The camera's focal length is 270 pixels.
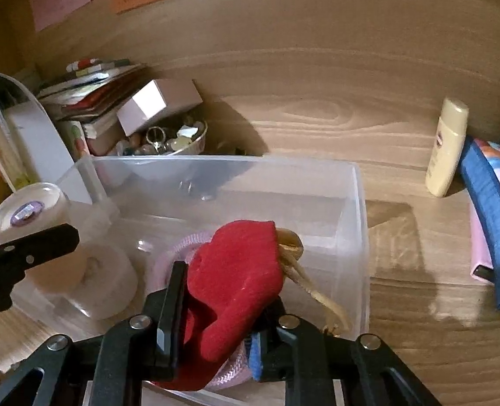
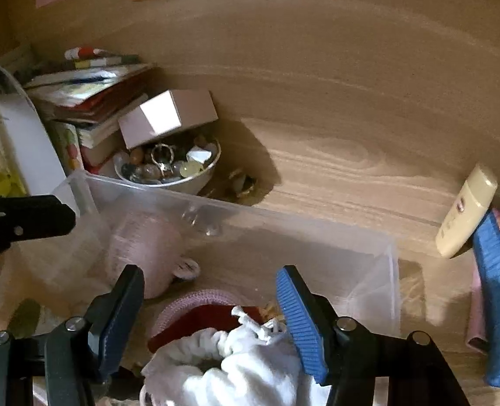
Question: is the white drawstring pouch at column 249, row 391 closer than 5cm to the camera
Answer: No

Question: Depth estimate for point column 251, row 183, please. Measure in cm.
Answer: I'd estimate 29.8cm.

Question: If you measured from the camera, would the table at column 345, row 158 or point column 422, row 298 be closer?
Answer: Should be point column 422, row 298.

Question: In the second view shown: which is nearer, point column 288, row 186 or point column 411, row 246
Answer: point column 411, row 246

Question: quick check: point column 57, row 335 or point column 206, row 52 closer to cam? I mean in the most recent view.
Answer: The closer one is point column 57, row 335.

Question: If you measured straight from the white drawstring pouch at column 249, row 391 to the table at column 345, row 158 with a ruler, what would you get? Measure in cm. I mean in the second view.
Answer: Around 24.6cm, point to point.

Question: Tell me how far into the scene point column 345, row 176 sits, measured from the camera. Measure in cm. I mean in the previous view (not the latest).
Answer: About 18.3cm from the camera.

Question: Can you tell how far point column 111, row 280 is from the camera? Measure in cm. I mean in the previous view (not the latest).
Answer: That's 17.6cm.

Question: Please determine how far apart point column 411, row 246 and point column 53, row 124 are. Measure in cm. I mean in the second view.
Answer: About 38.9cm.

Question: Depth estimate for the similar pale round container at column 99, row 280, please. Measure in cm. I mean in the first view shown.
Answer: 17.3cm or so.

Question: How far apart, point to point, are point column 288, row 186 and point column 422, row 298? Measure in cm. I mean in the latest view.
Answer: About 19.1cm.

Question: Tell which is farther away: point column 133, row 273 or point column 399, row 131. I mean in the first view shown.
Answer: Point column 399, row 131.

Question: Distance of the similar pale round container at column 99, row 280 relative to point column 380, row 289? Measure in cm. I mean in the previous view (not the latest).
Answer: approx 21.3cm

